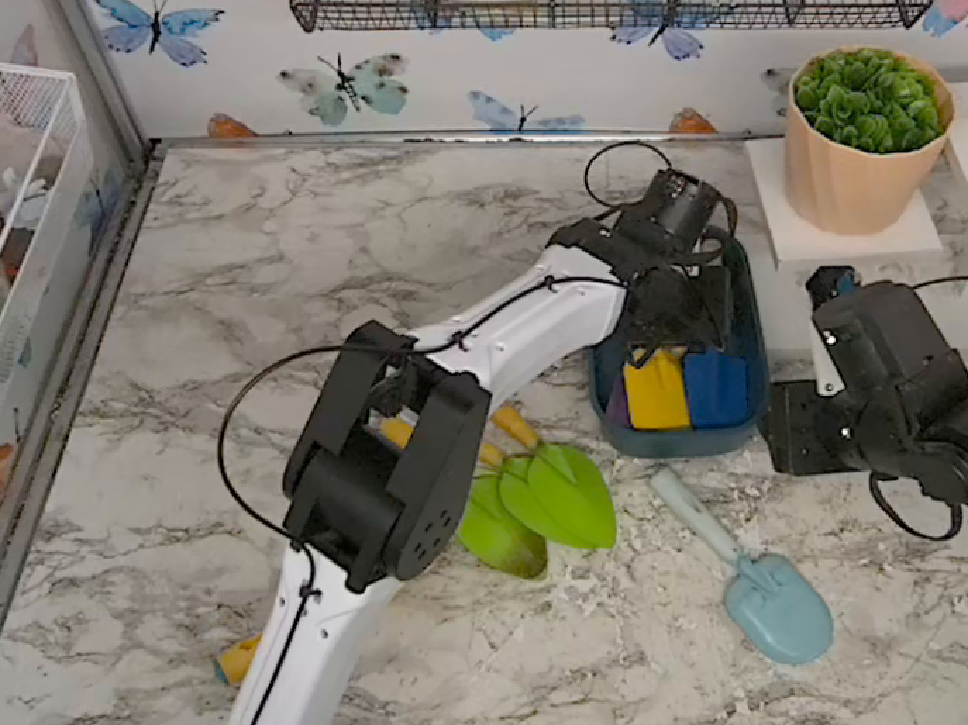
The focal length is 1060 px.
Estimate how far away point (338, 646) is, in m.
0.616
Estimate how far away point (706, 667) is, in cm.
86.2
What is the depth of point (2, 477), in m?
1.015
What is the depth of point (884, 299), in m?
0.649
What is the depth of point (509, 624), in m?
0.887
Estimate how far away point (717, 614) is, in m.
0.889
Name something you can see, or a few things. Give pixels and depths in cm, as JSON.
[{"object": "terracotta pot green plant", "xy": [868, 125], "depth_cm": 85.2}]
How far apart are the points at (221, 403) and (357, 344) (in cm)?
47.2
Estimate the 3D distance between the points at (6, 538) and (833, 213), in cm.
80.9
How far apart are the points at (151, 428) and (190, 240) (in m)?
0.237
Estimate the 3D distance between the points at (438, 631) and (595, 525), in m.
0.158
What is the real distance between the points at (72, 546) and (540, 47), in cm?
68.0
